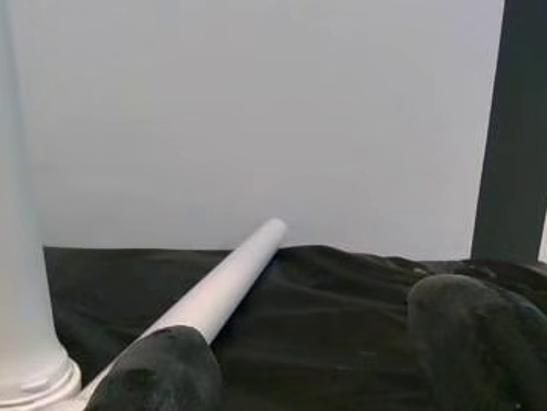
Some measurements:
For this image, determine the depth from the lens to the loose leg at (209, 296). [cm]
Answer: About 36.0 centimetres.
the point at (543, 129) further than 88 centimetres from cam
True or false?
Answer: False.
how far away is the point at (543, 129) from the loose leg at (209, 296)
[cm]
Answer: About 40.1 centimetres.
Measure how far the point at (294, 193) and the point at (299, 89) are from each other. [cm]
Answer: About 9.6 centimetres.
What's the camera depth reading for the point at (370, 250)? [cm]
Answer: About 60.7 centimetres.
